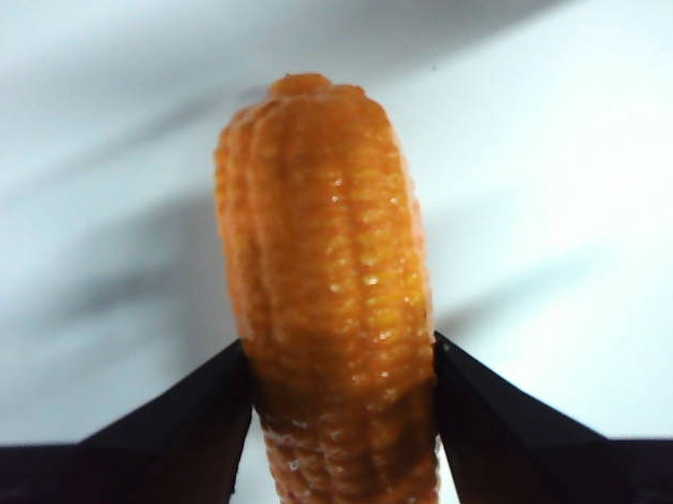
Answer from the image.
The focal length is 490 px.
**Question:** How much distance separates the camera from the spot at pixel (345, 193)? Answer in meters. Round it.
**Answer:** Approx. 0.10m.

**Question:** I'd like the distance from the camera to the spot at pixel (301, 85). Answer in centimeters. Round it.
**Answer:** Approx. 12cm.

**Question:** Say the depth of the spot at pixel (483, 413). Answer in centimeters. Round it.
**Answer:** Approx. 10cm.

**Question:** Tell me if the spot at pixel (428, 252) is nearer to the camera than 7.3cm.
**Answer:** No.

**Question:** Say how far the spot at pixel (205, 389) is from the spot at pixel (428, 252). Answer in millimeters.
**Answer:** Approx. 93mm.

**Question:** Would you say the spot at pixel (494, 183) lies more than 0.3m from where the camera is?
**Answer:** No.

